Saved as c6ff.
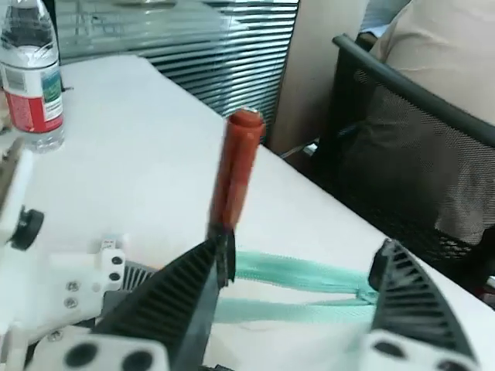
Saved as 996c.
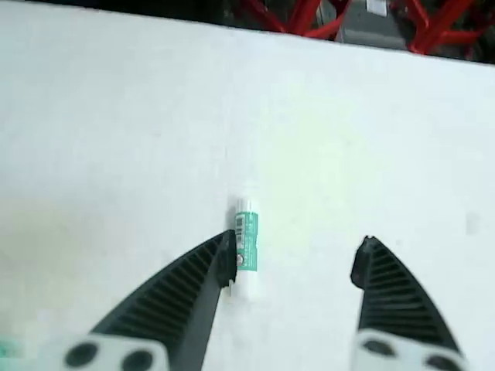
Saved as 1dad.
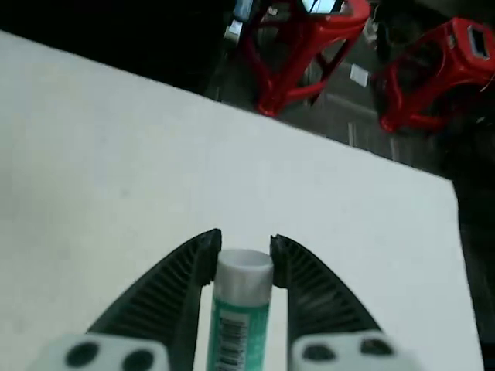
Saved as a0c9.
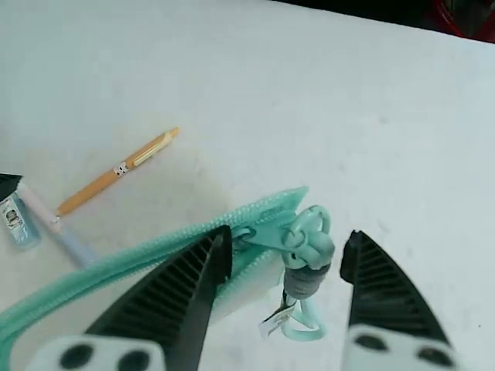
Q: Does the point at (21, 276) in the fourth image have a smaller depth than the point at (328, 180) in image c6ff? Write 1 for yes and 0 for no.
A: 1
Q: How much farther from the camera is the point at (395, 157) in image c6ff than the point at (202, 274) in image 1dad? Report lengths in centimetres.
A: 53.3 centimetres
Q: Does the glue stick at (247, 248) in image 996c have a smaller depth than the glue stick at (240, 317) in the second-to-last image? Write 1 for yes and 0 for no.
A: 0
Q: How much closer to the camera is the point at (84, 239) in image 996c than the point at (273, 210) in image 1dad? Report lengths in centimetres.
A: 12.7 centimetres
